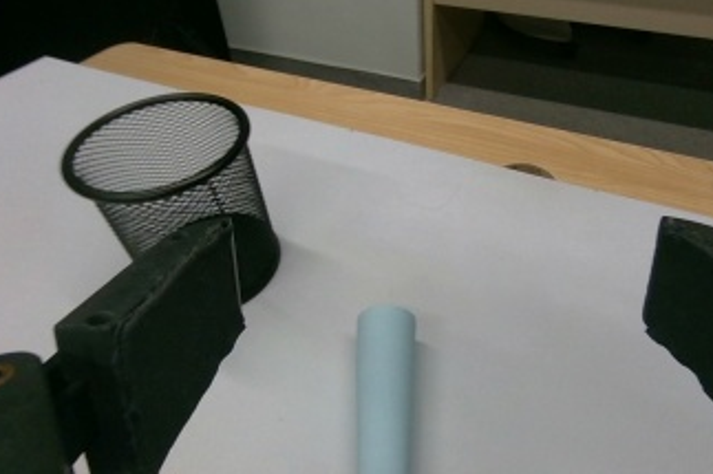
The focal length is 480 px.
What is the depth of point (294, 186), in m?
0.363
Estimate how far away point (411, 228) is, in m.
0.326
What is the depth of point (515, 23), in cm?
182.4
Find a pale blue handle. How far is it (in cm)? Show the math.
Pixel: (387, 322)
Endpoints: (358, 389), (411, 389)
Span in the image = 411 − 358 = 53 px
Real span ≈ 2.5 cm
Distance = focal length × real span ÷ span in the image = 480 × 2.5 ÷ 53 = 22.6 cm
